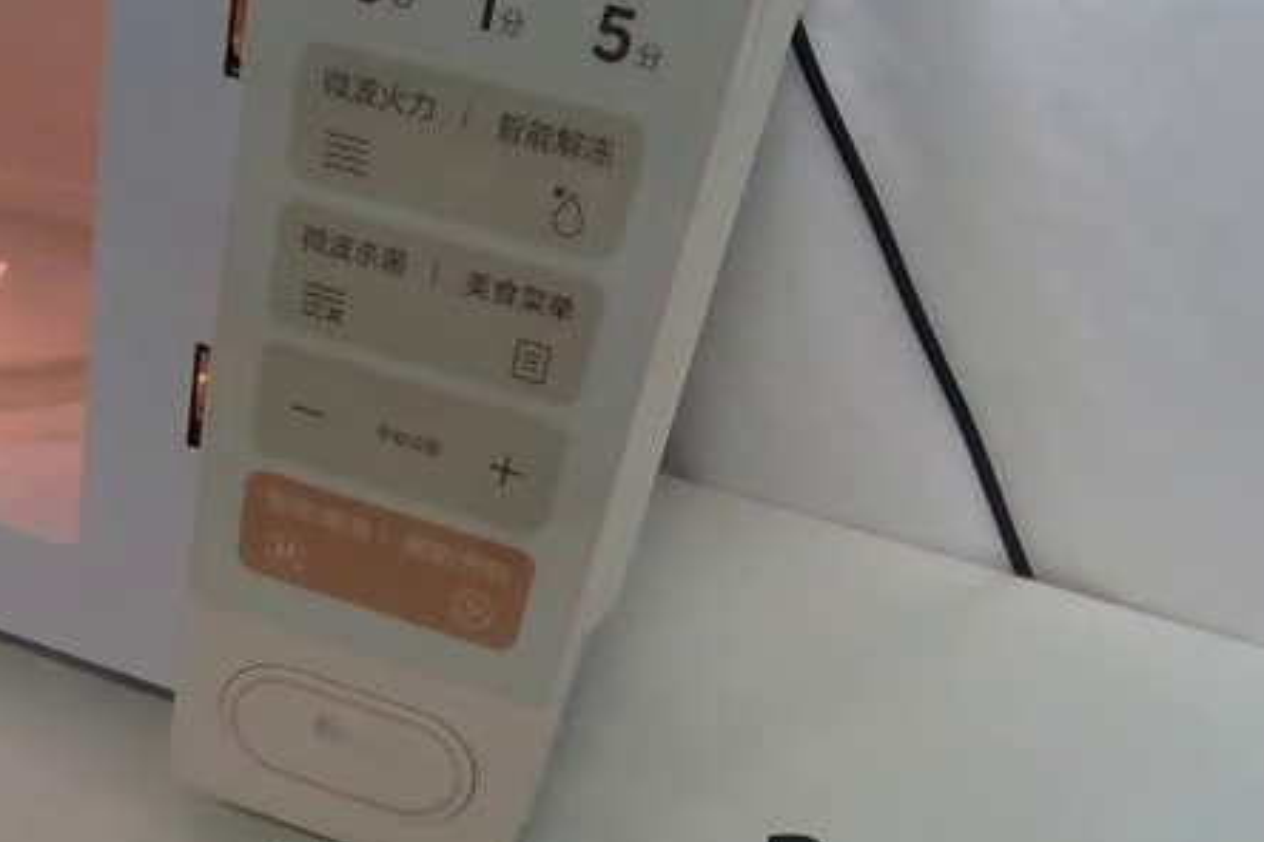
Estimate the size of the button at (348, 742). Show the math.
Actual span ≈ 5.7 cm
Opposite edges: (222, 699), (470, 785)
Span in pixels = √((470 - 222)² + (785 - 699)²) = 262 px
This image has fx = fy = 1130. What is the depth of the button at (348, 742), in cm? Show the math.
Depth = focal length × actual span / span in pixels = 1130 × 5.7 / 262 = 24.6 cm
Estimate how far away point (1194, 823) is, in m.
0.351
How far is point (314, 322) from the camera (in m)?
0.203
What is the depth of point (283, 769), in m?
0.249
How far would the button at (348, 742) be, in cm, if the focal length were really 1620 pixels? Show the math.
Depth = focal length × actual span / span in pixels = 1620 × 5.7 / 262 = 35.2 cm
